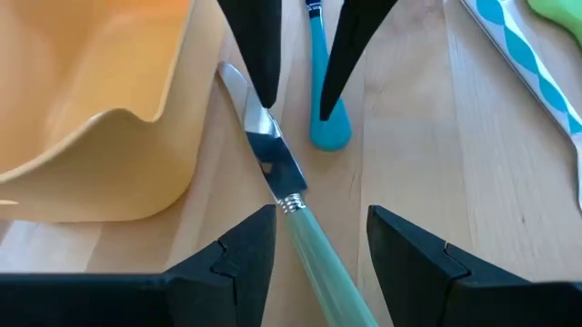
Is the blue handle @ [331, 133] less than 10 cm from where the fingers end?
yes

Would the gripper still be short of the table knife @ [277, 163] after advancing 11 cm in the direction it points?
no

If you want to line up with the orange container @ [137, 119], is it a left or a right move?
That's left.

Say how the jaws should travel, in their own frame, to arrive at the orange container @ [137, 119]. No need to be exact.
You'd move 7 cm to the left, 4 cm up and 1 cm forward.

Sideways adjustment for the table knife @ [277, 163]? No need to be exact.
Maybe 2 cm to the left.

